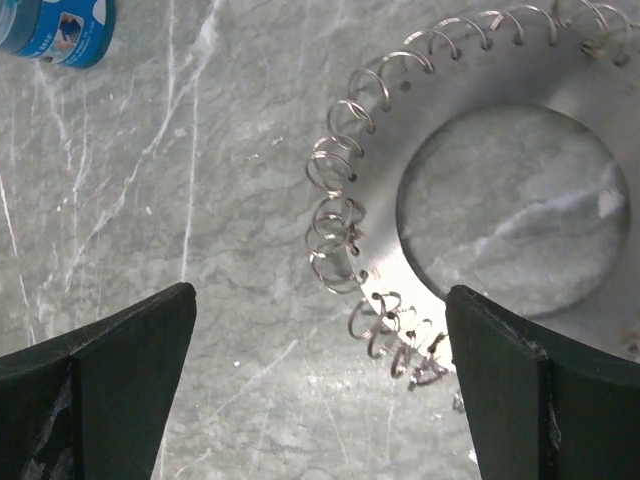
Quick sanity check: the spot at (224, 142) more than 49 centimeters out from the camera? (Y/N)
N
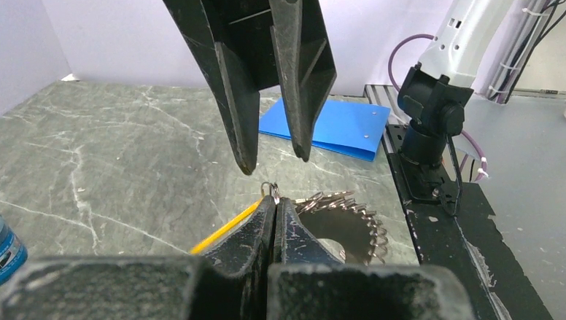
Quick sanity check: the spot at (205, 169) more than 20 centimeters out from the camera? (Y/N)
Y
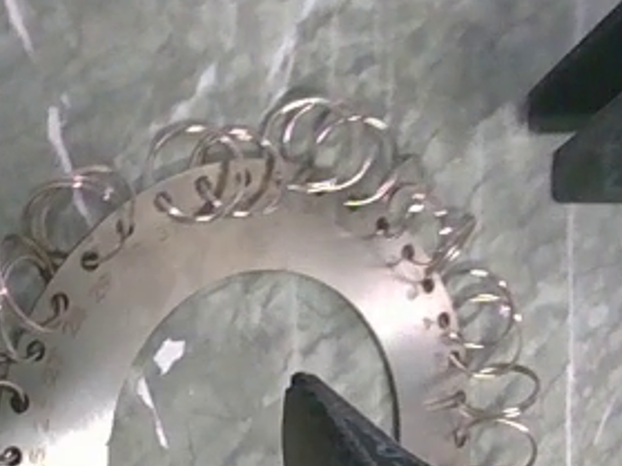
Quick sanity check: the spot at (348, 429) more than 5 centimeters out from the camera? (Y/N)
Y
